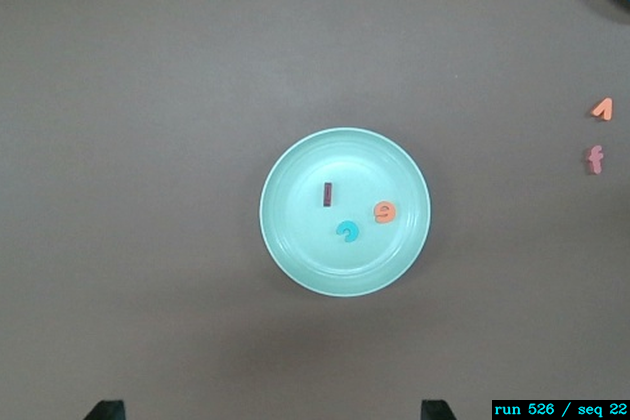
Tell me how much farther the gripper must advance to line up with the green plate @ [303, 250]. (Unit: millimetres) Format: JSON {"value_mm": 438}
